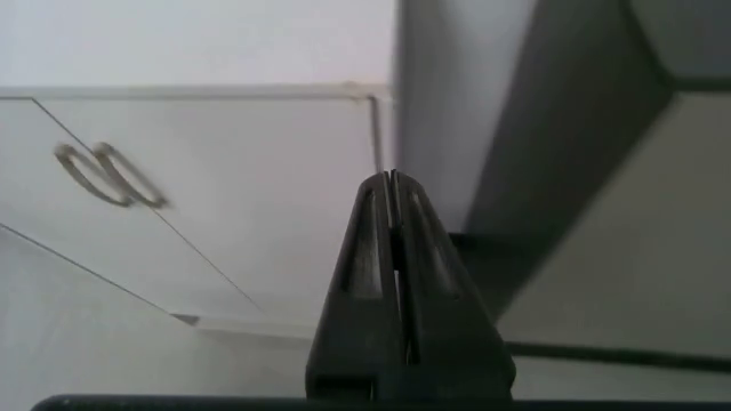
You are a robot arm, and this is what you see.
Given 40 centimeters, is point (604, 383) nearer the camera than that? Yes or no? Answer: no
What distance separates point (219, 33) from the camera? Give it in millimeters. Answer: Around 349 millimeters.
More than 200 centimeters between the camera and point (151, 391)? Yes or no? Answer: no
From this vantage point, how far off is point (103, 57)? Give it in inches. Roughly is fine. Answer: Somewhere near 14 inches.
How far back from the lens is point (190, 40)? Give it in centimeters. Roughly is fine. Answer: About 35 centimeters from the camera.
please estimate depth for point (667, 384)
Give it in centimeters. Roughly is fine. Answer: It's about 82 centimeters away.
